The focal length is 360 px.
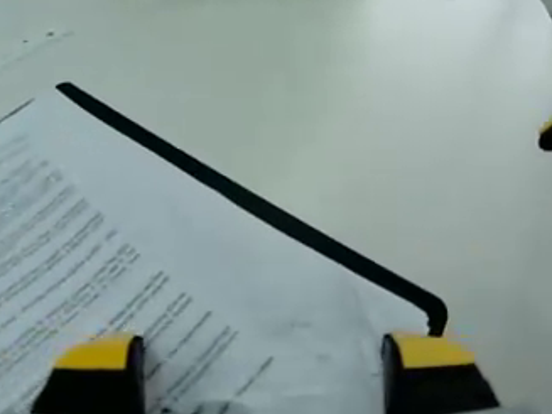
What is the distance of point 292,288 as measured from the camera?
14.2 cm

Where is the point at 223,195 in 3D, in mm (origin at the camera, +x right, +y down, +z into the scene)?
(-27, -6, 184)

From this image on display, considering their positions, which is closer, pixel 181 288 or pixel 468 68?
pixel 181 288

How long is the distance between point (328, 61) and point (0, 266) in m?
0.288

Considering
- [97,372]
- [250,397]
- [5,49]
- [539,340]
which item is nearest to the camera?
[97,372]

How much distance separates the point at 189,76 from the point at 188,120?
0.060m

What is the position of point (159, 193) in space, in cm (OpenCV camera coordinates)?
(-5.8, -0.6, 17.1)

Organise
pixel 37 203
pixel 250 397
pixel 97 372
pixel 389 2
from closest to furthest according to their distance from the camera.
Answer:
pixel 97 372
pixel 250 397
pixel 37 203
pixel 389 2

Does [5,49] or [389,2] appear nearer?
[5,49]

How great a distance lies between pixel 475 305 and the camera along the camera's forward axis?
15.0 centimetres

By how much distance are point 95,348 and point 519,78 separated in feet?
1.484

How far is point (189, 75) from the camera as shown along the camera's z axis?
0.865ft

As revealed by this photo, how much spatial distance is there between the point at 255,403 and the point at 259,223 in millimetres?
80

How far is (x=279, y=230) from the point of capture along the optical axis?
6.74 inches

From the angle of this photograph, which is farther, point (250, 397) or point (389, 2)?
point (389, 2)

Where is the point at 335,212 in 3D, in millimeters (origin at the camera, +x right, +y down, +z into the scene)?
(31, 3, 184)

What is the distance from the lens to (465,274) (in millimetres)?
162

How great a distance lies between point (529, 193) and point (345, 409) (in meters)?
0.194

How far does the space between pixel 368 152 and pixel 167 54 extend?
19.8 centimetres

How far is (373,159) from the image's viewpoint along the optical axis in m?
0.212

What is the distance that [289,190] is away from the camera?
0.626 ft

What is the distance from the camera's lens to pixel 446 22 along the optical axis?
0.414 metres

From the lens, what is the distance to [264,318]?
0.132 meters
